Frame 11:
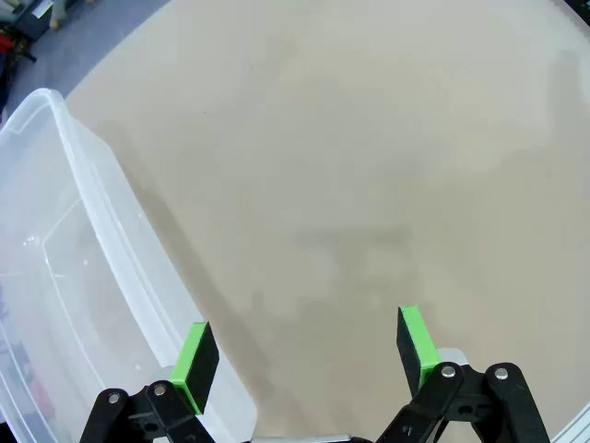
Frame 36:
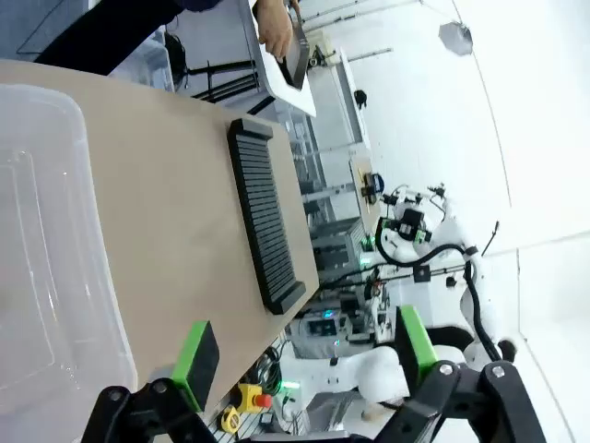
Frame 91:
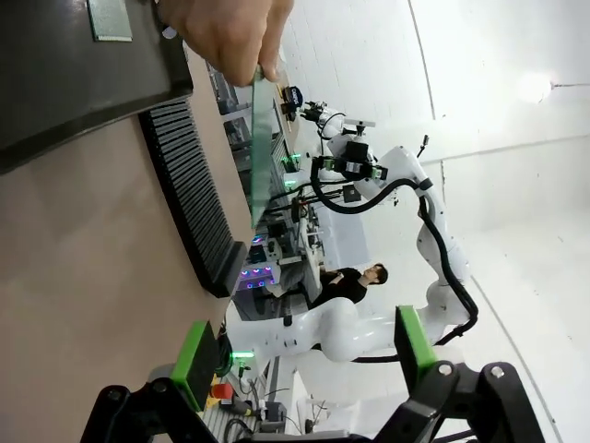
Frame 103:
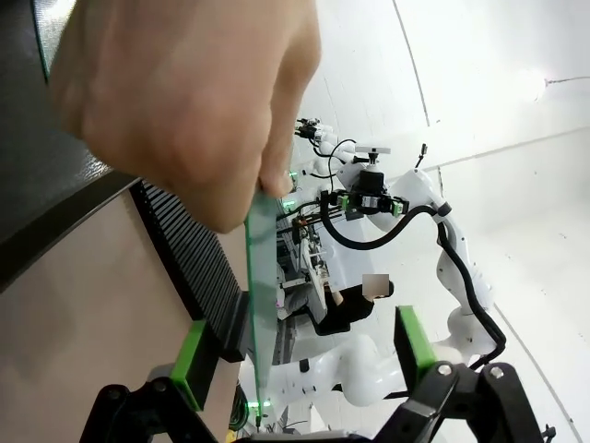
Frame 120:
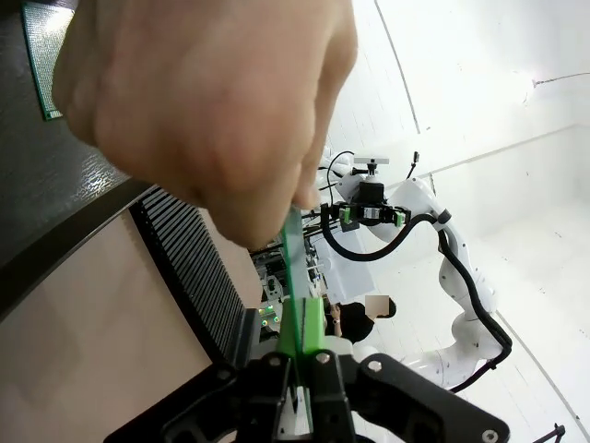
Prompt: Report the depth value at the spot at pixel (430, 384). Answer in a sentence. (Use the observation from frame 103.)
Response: The range from the camera to the spot at pixel (430, 384) is 8.7 cm.

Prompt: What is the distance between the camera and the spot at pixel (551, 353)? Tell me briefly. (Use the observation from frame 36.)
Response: The spot at pixel (551, 353) sits 310.5 cm from the camera.

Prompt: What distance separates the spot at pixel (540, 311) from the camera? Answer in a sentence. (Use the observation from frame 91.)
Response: Seen from the camera, the spot at pixel (540, 311) lies at a depth of 300.3 cm.

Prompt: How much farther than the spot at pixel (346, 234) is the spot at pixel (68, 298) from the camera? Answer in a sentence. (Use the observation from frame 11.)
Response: Behind the spot at pixel (346, 234), at a greater camera distance, sits the spot at pixel (68, 298), by 3.8 cm.

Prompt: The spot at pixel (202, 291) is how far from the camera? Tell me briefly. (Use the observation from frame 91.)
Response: The spot at pixel (202, 291) sits 60.8 cm from the camera.

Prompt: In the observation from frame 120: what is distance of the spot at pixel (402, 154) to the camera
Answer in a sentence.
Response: The spot at pixel (402, 154) lies at roughly 406.1 cm from the camera.

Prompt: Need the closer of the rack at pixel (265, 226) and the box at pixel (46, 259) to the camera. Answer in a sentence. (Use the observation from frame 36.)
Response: Between the rack at pixel (265, 226) and the box at pixel (46, 259), the one that comes first in depth is the box.

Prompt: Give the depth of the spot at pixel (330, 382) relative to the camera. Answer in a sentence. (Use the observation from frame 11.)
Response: The photo places the spot at pixel (330, 382) at a depth of 23.2 cm.

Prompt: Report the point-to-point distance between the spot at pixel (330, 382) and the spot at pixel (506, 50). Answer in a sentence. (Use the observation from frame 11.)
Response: The spot at pixel (330, 382) and the spot at pixel (506, 50) are 32.8 cm apart.

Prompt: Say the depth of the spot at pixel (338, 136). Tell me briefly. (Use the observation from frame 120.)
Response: The depth of the spot at pixel (338, 136) is 398.8 cm.

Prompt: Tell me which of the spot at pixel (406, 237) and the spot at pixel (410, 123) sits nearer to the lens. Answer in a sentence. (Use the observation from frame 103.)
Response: The nearer to the camera, of the spot at pixel (406, 237) and the spot at pixel (410, 123), is the spot at pixel (410, 123).

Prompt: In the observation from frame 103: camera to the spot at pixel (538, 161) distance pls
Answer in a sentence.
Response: Along the camera's viewing axis, the spot at pixel (538, 161) is 391.6 cm out.

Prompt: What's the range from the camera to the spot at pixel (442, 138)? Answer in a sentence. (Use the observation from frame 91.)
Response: The spot at pixel (442, 138) appears at a camera distance of 398.4 cm.

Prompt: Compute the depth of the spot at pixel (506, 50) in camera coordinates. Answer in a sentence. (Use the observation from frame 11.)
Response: Measured from the camera, the spot at pixel (506, 50) is 23.6 cm away.

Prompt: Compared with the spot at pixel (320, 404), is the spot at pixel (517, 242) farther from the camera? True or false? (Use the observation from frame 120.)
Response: True

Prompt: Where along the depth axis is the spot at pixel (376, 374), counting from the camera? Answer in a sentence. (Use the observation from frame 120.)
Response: The photo places the spot at pixel (376, 374) at a depth of 9.8 cm.

